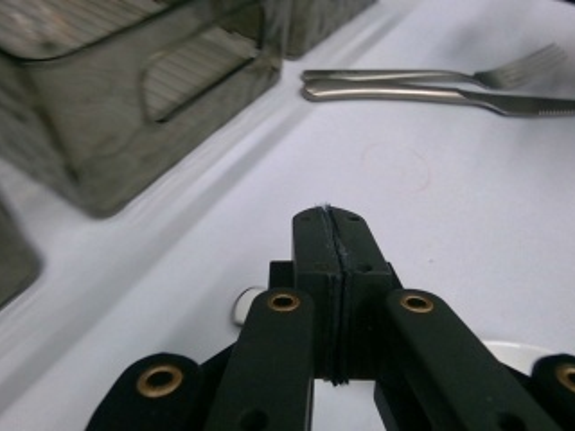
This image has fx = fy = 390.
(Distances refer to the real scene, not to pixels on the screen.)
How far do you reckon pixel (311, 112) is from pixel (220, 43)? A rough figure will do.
7 centimetres
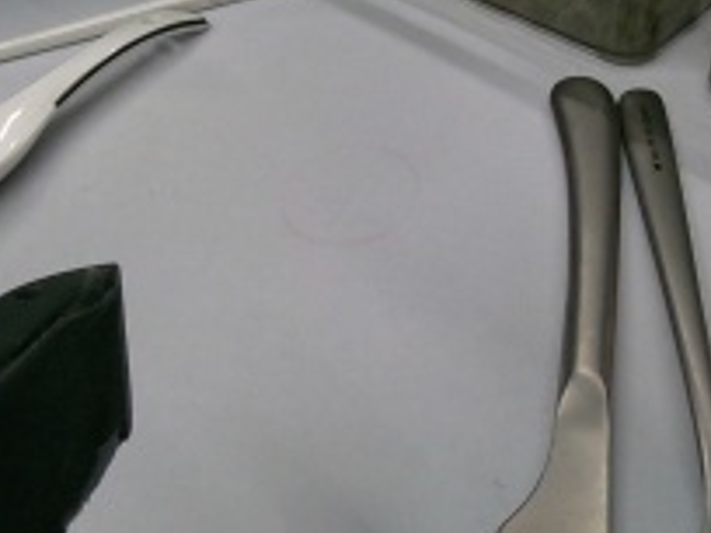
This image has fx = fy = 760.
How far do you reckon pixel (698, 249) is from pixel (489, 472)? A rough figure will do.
8 centimetres
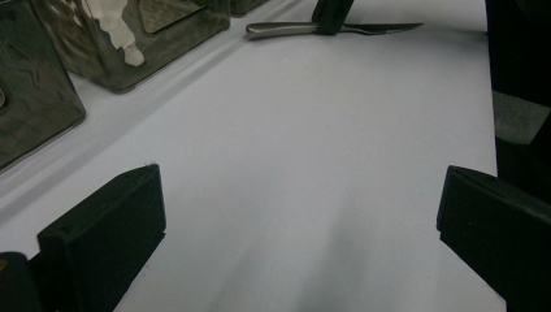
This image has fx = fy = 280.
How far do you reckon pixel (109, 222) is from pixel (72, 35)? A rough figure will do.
18 centimetres
